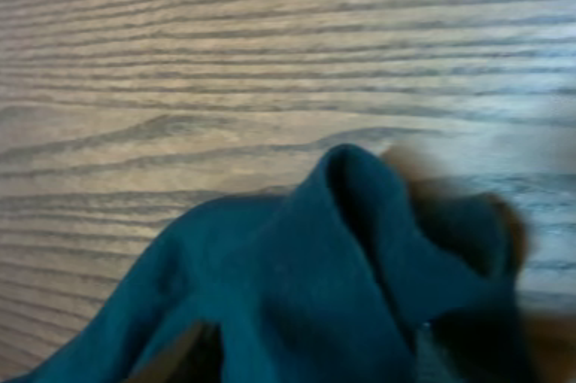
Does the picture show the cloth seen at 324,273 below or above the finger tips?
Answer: Above.
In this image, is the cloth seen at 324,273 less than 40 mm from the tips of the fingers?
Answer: Yes.
